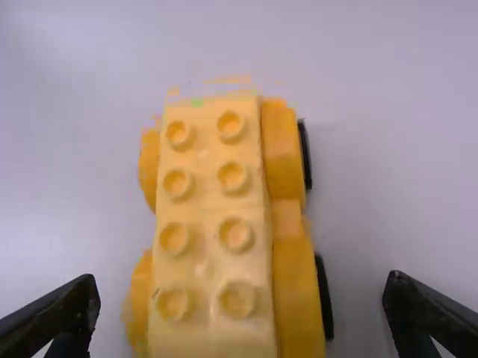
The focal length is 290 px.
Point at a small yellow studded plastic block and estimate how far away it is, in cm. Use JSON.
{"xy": [211, 309], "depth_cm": 7.1}
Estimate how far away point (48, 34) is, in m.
0.18
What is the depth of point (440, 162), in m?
0.11
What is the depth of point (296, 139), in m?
0.09
